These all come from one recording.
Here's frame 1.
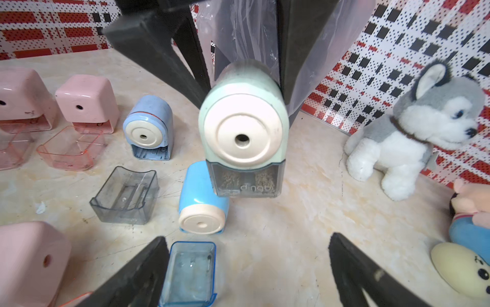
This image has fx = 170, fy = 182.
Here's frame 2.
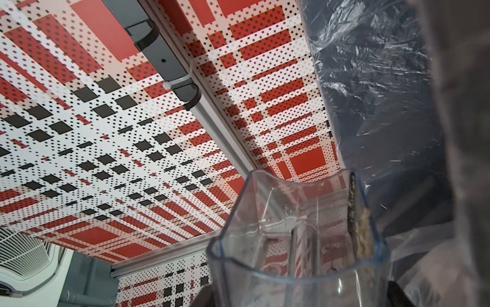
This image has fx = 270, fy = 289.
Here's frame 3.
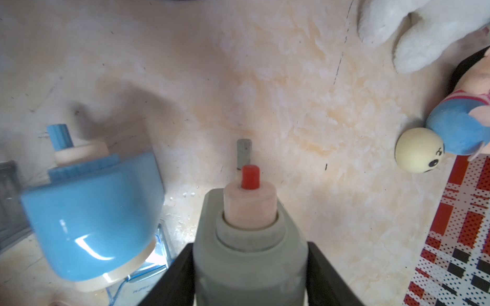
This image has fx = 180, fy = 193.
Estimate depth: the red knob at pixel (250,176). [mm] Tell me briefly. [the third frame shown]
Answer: Somewhere near 81 mm.
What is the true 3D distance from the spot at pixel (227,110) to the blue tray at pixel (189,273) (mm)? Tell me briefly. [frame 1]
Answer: ~199 mm
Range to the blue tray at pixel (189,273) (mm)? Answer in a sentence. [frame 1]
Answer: That's 202 mm.
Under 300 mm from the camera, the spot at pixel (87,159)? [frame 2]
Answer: No
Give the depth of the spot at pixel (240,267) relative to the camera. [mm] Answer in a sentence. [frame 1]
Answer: The camera is 219 mm from the spot at pixel (240,267).
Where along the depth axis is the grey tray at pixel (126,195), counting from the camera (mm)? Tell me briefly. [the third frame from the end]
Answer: Close to 248 mm.
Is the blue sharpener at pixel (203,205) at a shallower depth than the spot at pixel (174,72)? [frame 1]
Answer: No
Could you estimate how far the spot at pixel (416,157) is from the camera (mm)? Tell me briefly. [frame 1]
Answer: Depth: 332 mm.
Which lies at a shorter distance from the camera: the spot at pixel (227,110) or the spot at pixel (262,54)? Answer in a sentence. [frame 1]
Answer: The nearer one is the spot at pixel (227,110).
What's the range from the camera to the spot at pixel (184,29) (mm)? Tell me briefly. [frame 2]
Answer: Looks like 356 mm.
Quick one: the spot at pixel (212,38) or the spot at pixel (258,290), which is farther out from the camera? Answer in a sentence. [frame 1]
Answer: The spot at pixel (212,38) is deeper.
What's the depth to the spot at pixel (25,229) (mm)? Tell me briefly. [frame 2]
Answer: Depth: 667 mm.
